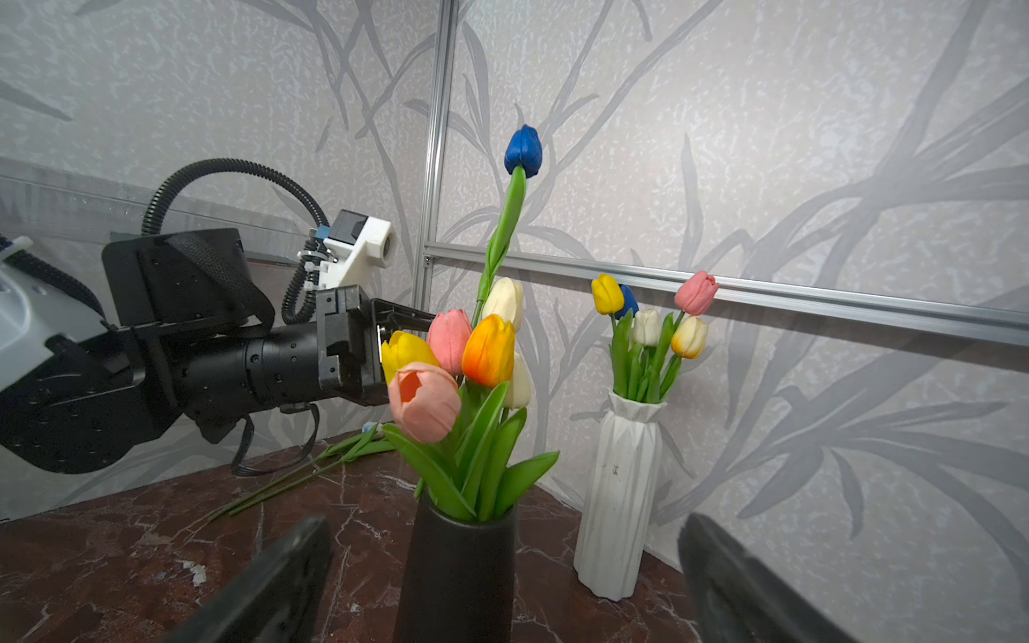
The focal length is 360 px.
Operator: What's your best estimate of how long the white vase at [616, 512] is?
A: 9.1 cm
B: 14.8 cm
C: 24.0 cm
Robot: C
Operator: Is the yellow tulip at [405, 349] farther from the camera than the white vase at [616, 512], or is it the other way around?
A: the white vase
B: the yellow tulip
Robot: A
